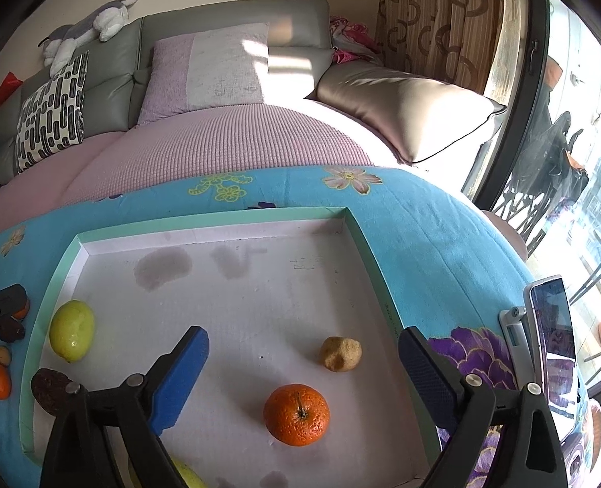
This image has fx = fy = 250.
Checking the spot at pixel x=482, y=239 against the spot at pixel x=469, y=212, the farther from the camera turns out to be the spot at pixel x=469, y=212.
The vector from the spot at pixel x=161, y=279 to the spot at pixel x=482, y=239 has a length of 36 cm.
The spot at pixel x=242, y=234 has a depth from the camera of 23 cm.
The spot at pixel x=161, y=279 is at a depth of 19 cm.
